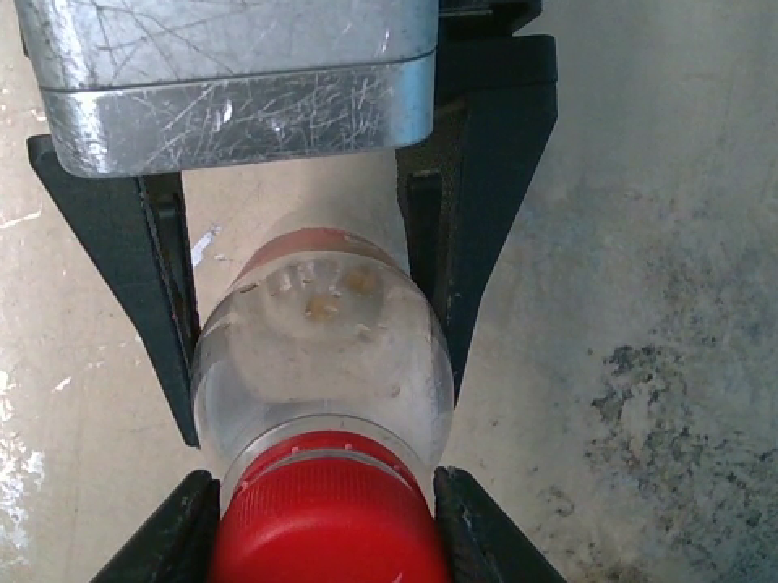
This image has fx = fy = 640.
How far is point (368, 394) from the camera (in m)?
0.121
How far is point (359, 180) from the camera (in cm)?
31.7
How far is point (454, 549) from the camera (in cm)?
7.6
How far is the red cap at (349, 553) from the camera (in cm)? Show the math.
Physical size ≈ 2.9 cm
Opposite edges: (214, 553), (443, 553)
Apparent size = 443 − 214 = 229 px
Depth = focal length × physical size / apparent size = 640 × 2.9 / 229 = 8.1 cm
